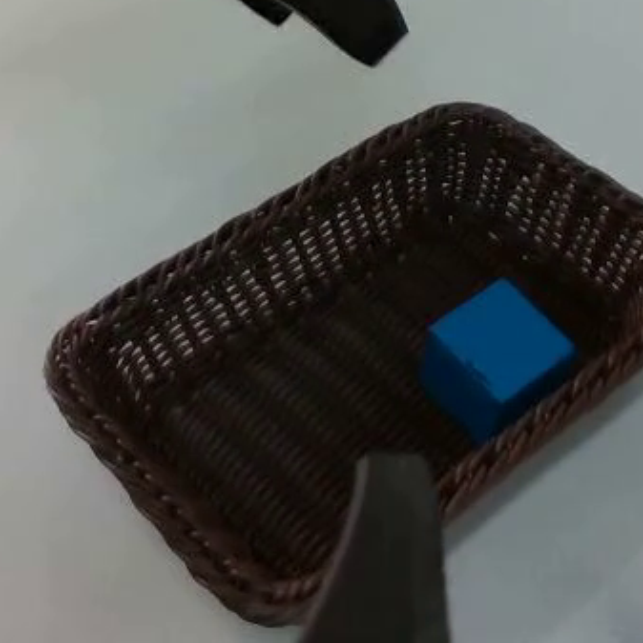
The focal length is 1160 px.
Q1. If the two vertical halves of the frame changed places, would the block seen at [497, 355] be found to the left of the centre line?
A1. yes

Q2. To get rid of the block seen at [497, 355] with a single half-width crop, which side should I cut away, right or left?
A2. right

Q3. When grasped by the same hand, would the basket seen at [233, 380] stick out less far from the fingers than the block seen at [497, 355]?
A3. no

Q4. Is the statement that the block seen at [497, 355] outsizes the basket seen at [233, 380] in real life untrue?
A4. yes

